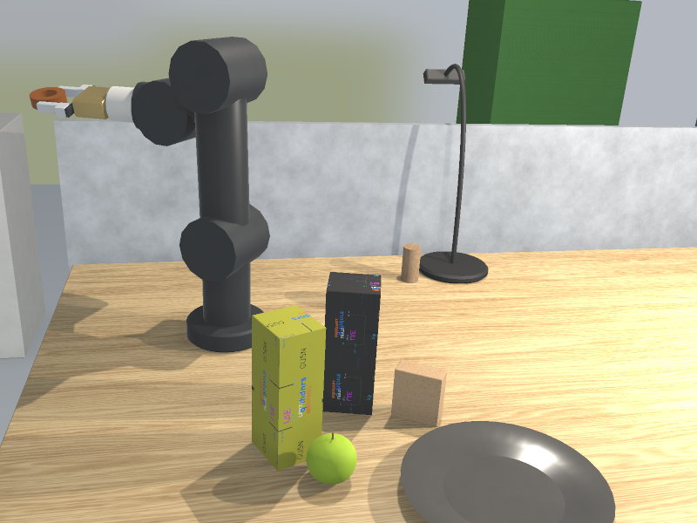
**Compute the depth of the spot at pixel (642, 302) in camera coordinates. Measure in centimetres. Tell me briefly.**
I'd estimate 148.5 cm.

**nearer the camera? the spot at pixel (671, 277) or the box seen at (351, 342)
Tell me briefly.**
the box seen at (351, 342)

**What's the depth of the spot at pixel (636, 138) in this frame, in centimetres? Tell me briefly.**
I'd estimate 168.7 cm.

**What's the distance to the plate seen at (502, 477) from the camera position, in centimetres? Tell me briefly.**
Estimated at 92.5 cm.

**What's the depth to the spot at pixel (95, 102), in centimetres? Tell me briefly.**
Somewhere near 119.2 cm.

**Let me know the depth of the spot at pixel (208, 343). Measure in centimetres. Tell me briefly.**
Roughly 119.3 cm from the viewpoint.

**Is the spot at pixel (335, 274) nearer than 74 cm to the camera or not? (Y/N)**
N

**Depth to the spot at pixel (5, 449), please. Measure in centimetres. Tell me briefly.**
I'd estimate 93.4 cm.

